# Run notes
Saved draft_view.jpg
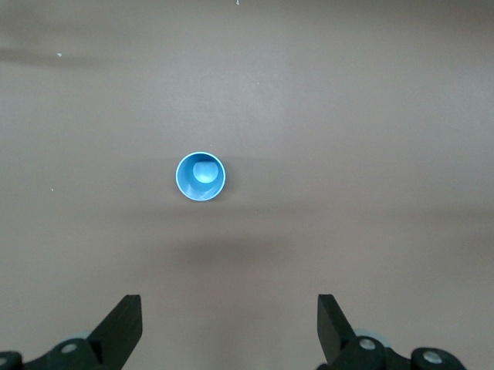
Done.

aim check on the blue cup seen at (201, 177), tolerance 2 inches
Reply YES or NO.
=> NO
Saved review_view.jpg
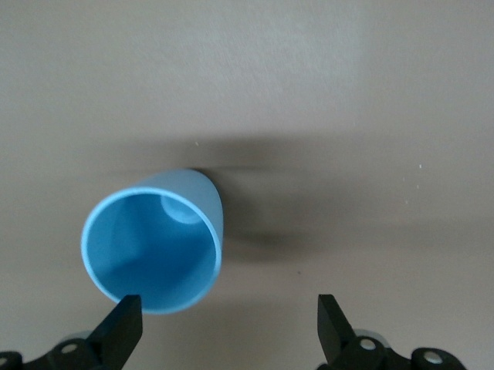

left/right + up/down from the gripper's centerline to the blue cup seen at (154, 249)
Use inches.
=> 3 inches left and 0 inches up
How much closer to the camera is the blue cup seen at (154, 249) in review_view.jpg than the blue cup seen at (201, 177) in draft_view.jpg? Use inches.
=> 13 inches
